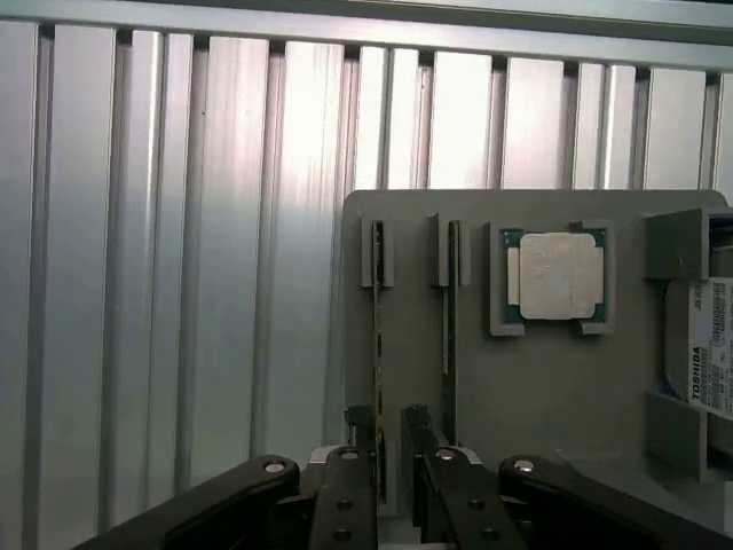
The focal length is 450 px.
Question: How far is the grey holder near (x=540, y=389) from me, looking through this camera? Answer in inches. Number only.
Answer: 9.3

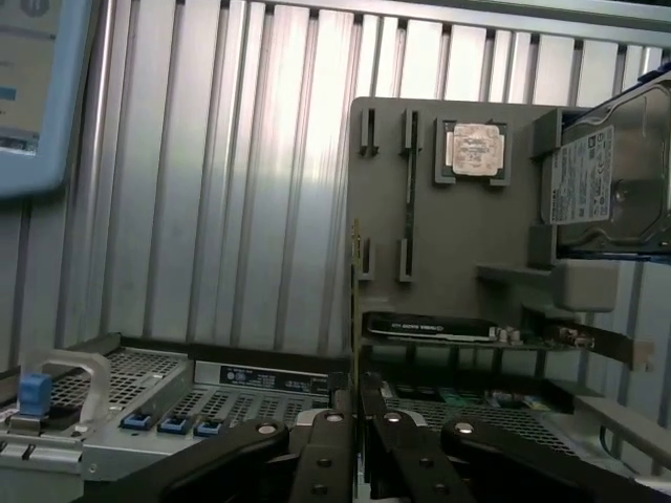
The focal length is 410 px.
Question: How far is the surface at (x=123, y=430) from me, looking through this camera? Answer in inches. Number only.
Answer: 8.5

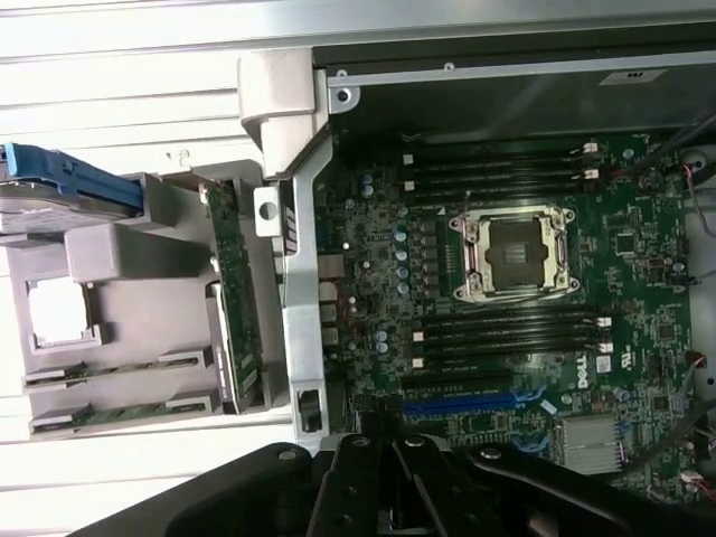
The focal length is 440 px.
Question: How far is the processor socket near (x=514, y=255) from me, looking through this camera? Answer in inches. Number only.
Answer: 13.9

